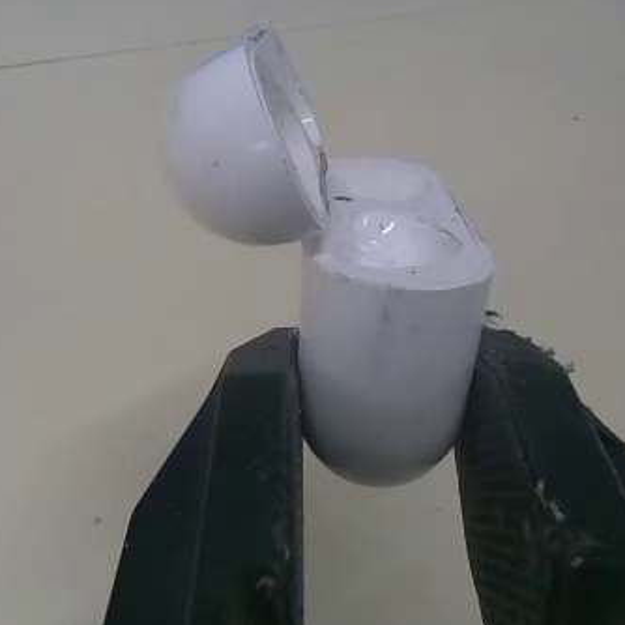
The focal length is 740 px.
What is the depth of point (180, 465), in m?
0.069
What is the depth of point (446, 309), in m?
0.074
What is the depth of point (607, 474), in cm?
6.6
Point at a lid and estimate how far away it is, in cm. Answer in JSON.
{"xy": [247, 167], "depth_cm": 7.3}
